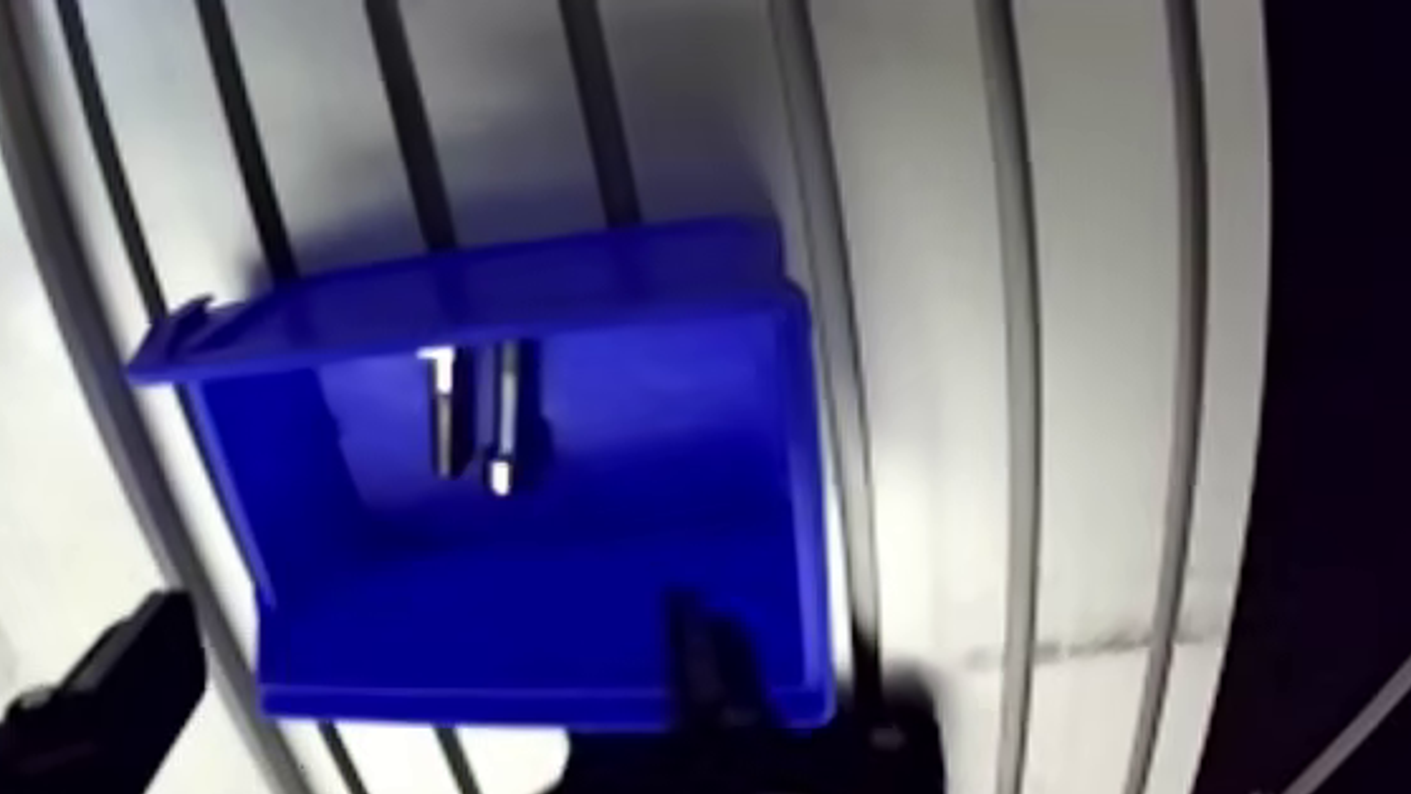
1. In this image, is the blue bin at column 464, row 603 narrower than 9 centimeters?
No
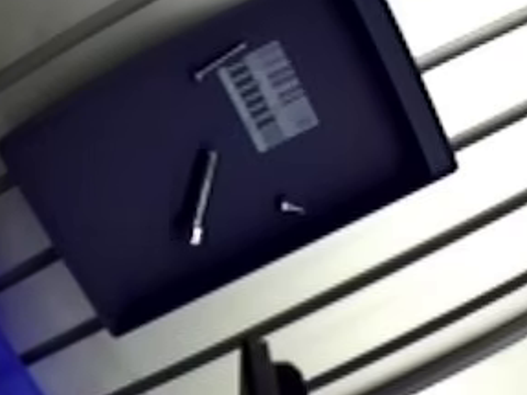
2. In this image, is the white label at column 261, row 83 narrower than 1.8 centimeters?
No
